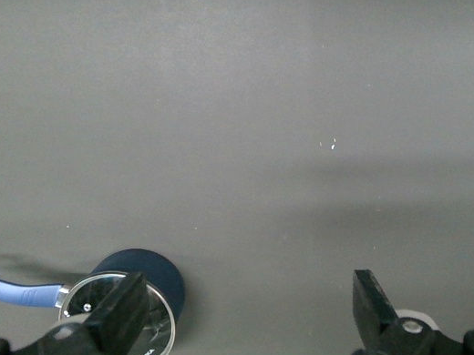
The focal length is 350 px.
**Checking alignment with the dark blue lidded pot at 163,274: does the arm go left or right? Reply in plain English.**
The dark blue lidded pot at 163,274? left.

